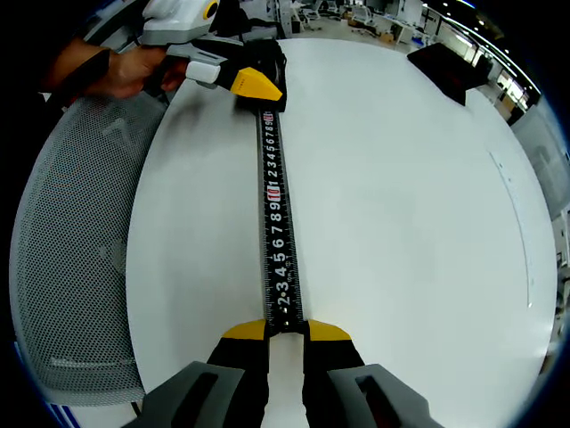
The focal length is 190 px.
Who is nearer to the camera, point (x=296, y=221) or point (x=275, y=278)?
point (x=275, y=278)
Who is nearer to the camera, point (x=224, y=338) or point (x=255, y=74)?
point (x=224, y=338)
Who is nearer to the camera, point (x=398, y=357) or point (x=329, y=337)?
point (x=329, y=337)
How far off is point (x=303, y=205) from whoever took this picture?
approx. 15.3 cm
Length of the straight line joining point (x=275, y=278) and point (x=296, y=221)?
approx. 5.3 cm
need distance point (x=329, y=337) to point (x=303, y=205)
approx. 10.3 cm
